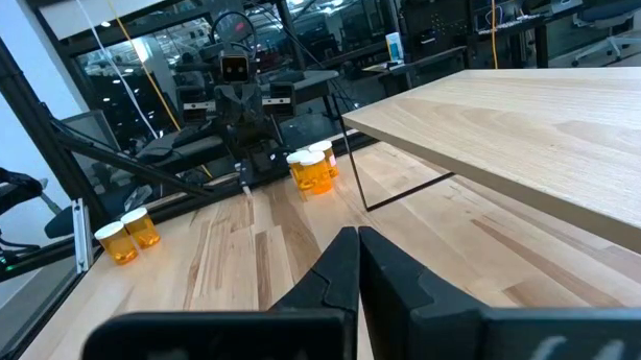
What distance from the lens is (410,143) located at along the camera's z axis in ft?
0.898

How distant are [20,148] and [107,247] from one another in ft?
9.583

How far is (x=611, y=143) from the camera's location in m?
0.173

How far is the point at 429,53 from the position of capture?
236.7 centimetres

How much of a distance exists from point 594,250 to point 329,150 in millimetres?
440

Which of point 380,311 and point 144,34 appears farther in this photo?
point 144,34

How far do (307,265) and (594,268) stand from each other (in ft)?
0.953

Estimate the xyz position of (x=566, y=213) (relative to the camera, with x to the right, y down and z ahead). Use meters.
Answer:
(0.109, 0.015, 0.146)

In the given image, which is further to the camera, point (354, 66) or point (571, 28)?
point (571, 28)

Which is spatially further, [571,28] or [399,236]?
[571,28]

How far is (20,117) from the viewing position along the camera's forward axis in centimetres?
61.8

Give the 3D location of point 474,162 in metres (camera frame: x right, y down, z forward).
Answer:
(0.094, -0.011, 0.204)

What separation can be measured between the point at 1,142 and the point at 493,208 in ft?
11.300

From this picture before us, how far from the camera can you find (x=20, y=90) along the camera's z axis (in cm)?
60.6

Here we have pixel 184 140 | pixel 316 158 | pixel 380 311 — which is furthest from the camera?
pixel 184 140

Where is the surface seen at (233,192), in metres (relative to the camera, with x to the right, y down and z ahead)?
(-0.191, 0.027, 0.745)

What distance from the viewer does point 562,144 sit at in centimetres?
18.8

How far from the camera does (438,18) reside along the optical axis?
7.519ft

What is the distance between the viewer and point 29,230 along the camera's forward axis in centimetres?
263.2

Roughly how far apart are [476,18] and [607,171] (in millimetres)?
2729

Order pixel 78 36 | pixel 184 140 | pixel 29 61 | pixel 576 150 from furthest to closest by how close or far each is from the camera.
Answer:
pixel 78 36
pixel 29 61
pixel 184 140
pixel 576 150

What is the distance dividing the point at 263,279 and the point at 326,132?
61.7 cm

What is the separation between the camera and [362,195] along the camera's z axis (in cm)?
51.5
